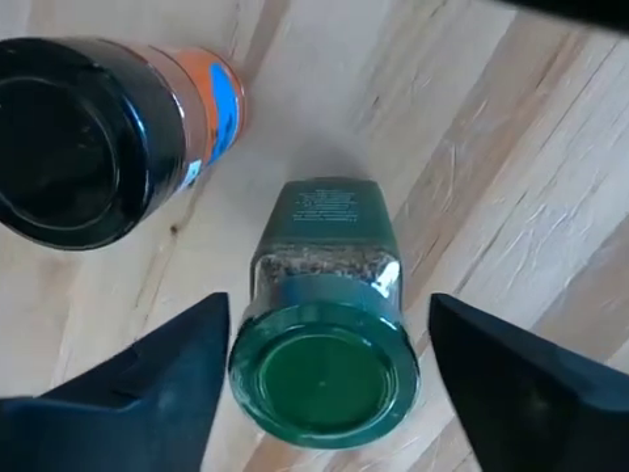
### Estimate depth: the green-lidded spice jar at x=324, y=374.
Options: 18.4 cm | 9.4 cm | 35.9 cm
9.4 cm

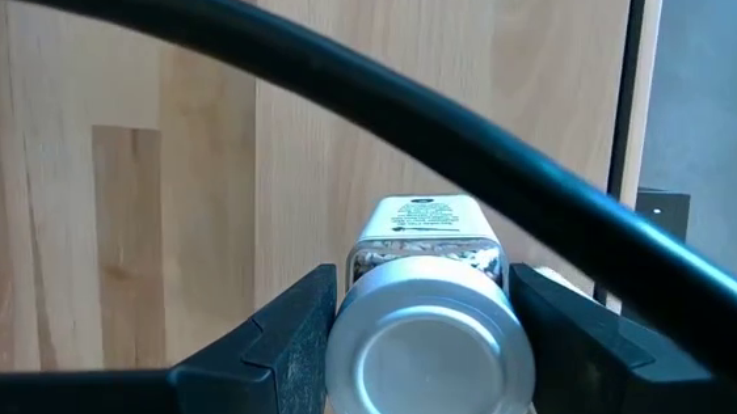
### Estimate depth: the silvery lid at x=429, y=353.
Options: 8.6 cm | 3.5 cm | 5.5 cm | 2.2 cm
8.6 cm

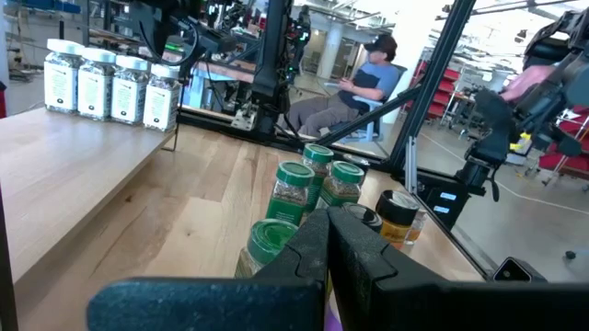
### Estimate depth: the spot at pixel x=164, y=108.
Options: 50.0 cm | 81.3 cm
50.0 cm

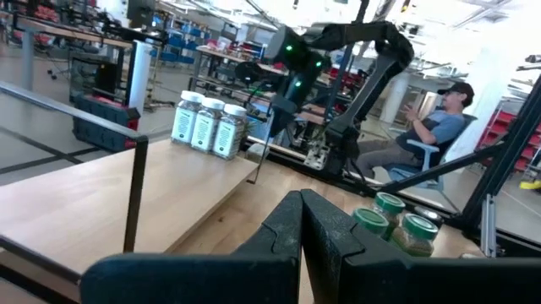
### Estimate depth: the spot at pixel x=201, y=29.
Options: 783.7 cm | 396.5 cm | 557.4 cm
396.5 cm

